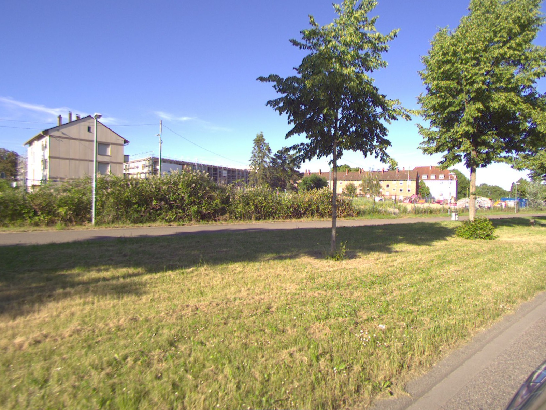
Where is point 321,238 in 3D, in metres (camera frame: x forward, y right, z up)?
(12.64, 1.80, -1.19)

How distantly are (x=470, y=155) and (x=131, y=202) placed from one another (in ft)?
52.7

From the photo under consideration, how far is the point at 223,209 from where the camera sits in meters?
18.7

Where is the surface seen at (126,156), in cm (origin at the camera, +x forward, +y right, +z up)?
(5358, -2313, 732)

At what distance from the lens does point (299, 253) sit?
30.8 ft

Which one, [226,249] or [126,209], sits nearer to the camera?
[226,249]

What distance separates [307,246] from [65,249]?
259 inches

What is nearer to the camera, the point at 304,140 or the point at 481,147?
the point at 304,140

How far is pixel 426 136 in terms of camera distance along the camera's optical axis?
1842cm

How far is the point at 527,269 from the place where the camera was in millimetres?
7095

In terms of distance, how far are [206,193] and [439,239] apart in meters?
11.4

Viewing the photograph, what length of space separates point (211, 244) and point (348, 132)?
501 centimetres

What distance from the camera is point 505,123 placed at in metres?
15.1

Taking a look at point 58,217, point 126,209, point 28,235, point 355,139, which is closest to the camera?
point 355,139

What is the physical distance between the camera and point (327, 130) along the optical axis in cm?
974

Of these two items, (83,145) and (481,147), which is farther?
(83,145)

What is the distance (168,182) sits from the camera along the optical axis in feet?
56.2

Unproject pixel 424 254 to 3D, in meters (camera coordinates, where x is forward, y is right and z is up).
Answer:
(9.84, 4.40, -1.38)

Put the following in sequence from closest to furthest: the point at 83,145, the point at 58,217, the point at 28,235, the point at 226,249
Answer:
the point at 226,249, the point at 28,235, the point at 58,217, the point at 83,145

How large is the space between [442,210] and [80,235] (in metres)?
36.5

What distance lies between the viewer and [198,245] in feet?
32.5

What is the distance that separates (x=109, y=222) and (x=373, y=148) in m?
11.3

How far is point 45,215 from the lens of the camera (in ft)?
45.1
